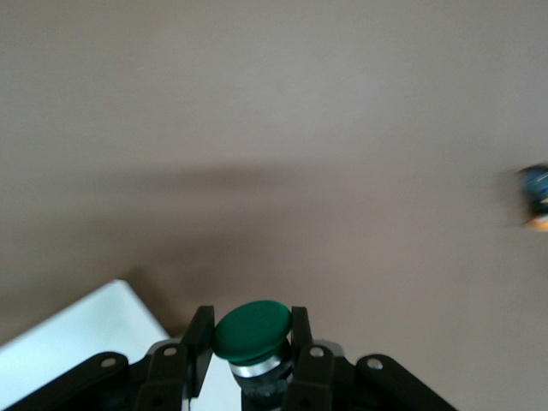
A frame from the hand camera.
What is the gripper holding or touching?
Its black jaws are around a dark cylindrical object with a green cap and a silver band.
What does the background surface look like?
A plain, blurry grey-beige surface
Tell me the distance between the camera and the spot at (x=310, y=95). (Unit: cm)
~39.4 cm
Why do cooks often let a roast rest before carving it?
Resting helps the meat keep more of its juices when it is cut.
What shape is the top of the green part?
It is round, like a smooth, slightly domed disc.
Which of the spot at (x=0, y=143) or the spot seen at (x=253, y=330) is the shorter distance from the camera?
the spot seen at (x=253, y=330)
